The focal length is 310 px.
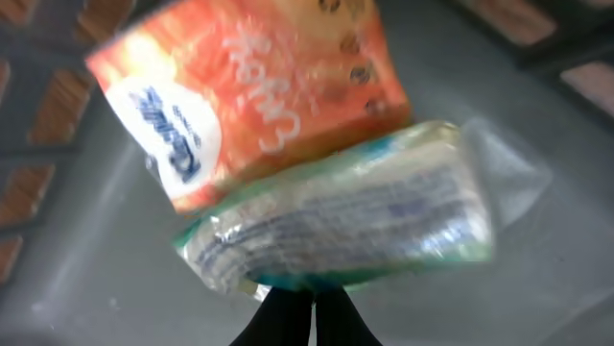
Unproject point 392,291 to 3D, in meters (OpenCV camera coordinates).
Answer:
(0.031, 0.044, 0.116)

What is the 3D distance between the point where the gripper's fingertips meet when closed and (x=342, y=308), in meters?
0.029

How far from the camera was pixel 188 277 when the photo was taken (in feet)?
0.422

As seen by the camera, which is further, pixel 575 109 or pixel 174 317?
pixel 174 317

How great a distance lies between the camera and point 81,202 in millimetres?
122

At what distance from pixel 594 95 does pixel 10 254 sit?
0.678 feet

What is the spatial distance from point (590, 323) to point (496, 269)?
34 millimetres

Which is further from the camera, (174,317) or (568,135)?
(174,317)

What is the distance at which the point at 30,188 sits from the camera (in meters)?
0.105

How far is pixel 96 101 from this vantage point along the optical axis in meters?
0.101

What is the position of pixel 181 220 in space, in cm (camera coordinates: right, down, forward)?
(-5.0, 1.9, 12.3)

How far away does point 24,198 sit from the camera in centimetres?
10.7

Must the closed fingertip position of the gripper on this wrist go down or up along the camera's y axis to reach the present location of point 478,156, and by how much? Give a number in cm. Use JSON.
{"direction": "up", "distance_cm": 3.9}

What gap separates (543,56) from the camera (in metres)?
0.089

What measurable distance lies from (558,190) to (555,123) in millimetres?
21

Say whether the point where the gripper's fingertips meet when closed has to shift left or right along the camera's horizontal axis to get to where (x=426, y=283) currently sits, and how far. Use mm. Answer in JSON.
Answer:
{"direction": "right", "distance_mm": 43}

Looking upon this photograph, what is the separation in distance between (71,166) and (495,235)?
15.0 cm

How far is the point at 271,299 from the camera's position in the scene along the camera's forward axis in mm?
73

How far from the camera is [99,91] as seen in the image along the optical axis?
100 mm

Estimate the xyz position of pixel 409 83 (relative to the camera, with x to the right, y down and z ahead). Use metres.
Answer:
(0.032, -0.029, 0.098)

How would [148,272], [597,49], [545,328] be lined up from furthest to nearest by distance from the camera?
[148,272] → [545,328] → [597,49]

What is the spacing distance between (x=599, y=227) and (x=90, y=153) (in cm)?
17.2

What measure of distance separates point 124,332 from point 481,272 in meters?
0.155

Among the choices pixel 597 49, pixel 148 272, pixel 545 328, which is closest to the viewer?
pixel 597 49

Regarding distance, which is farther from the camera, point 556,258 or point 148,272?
point 148,272

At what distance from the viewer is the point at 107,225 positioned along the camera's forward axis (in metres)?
0.128

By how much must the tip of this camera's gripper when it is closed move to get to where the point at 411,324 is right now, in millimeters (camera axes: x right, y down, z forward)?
(39, 23, 22)
